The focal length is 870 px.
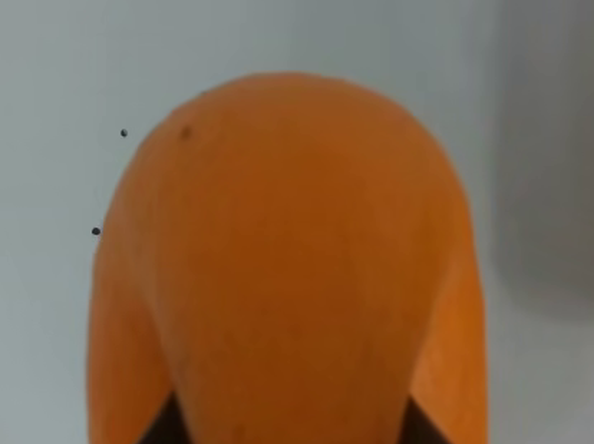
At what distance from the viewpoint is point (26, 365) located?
32.1 centimetres

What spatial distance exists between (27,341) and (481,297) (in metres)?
0.171

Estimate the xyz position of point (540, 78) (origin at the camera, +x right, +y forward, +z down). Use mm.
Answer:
(88, 320, -53)

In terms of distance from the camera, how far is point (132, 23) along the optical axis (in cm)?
29.7

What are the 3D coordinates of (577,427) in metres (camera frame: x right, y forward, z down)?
(0.110, 0.355, 0.081)

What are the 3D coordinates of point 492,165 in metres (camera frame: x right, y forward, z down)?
(0.072, 0.326, -0.021)

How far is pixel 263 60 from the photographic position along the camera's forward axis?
30.6 centimetres

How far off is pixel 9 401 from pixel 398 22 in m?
0.199

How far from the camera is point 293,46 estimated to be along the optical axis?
306mm

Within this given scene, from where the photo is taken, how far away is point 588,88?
0.323 m

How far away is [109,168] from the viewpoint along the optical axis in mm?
308

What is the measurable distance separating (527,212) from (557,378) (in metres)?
0.069

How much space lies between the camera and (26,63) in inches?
11.66

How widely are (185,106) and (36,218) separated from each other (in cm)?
6.8

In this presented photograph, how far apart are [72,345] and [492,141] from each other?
0.173 m

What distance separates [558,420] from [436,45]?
15.6cm

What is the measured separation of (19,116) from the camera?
30.0 centimetres

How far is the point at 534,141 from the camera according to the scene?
0.325 meters
